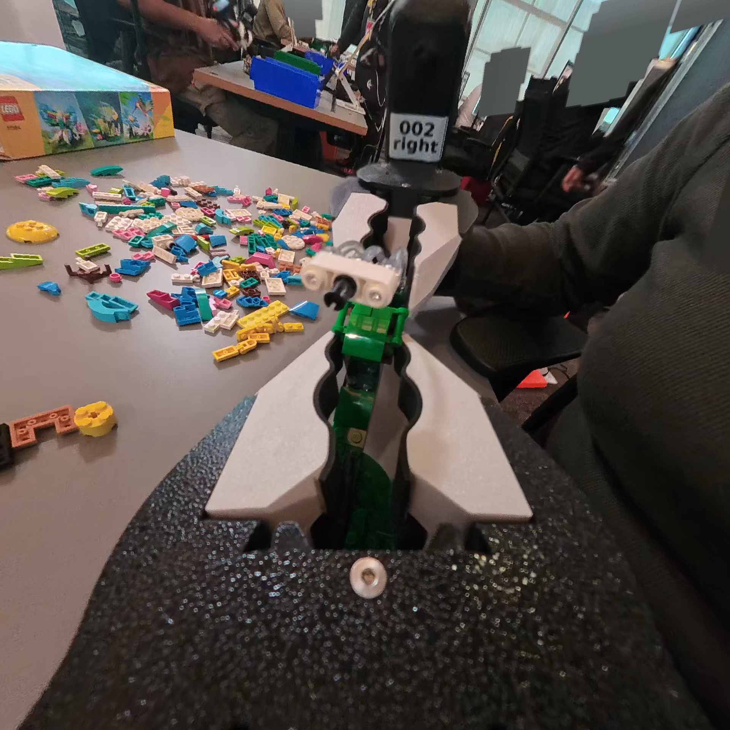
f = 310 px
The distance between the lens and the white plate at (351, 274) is 9.1 cm.
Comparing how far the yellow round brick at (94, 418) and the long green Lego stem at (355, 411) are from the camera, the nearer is the long green Lego stem.
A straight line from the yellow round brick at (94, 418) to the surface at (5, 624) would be 8.7 cm long.
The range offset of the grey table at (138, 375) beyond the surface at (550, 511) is 13.4 cm.
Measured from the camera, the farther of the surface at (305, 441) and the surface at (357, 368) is the surface at (357, 368).
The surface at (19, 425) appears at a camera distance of 15.6 cm.
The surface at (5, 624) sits 11.3 cm from the camera.
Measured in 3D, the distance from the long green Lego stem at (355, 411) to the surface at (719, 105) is 34.6 cm.
